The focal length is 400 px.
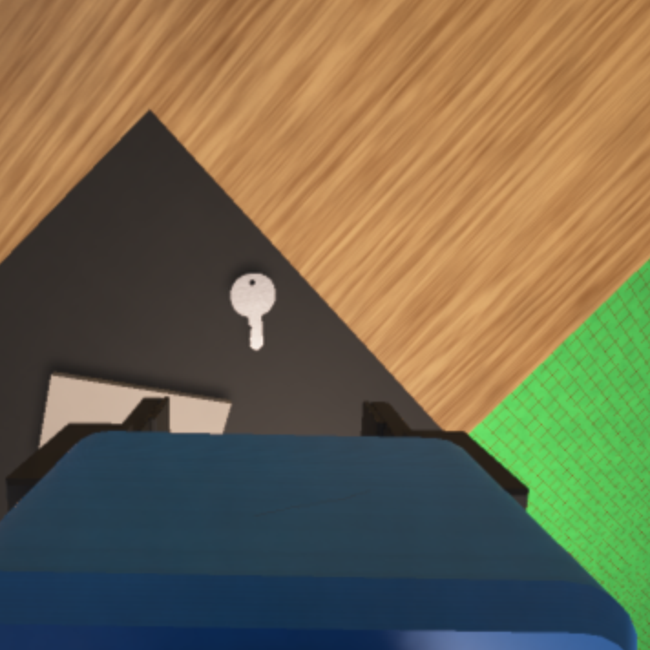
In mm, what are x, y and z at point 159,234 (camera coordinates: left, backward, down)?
(94, -213, -52)

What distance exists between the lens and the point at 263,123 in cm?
21.3

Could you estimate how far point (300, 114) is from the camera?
21.8cm

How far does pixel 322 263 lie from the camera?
0.253 metres

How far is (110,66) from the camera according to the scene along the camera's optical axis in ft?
0.589

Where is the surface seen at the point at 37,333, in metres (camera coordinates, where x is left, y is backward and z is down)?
(0.165, -0.207, 0.004)

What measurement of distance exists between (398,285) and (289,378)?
0.096 meters

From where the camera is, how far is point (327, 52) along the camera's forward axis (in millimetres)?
212

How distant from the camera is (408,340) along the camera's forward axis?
0.294 m

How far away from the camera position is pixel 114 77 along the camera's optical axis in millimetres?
181

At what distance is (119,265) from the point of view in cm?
21.1

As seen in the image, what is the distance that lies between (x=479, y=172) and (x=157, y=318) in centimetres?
22.1
